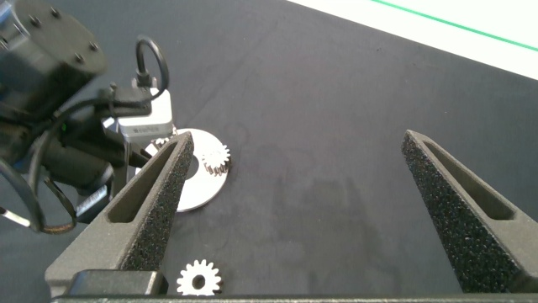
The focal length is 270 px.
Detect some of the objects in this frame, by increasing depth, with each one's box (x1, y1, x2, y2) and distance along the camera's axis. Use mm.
1. white gear: [177, 259, 221, 295], 339 mm
2. white gear: [202, 145, 230, 176], 400 mm
3. white round disc: [145, 129, 228, 212], 403 mm

